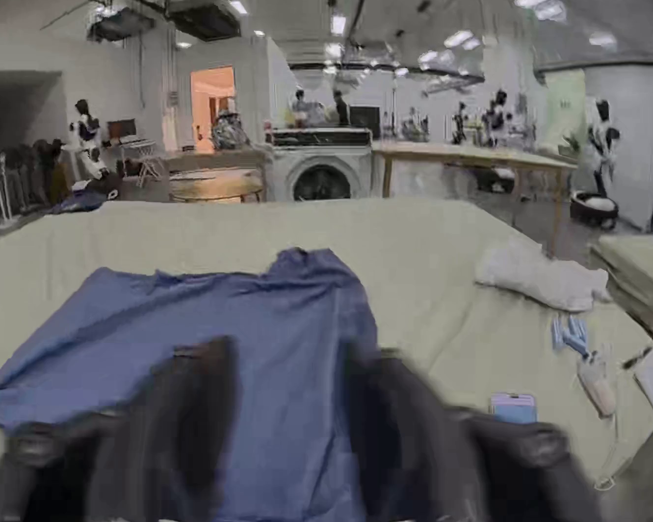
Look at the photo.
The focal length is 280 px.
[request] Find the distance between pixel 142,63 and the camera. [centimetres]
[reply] 423.2 cm.
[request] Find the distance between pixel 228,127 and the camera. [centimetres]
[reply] 164.7 cm.
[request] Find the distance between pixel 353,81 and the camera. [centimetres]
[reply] 685.2 cm.
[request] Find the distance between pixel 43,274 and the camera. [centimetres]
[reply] 48.6 cm.
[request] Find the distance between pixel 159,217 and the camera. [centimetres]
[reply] 92.8 cm.
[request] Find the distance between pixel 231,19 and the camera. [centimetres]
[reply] 419.7 cm.
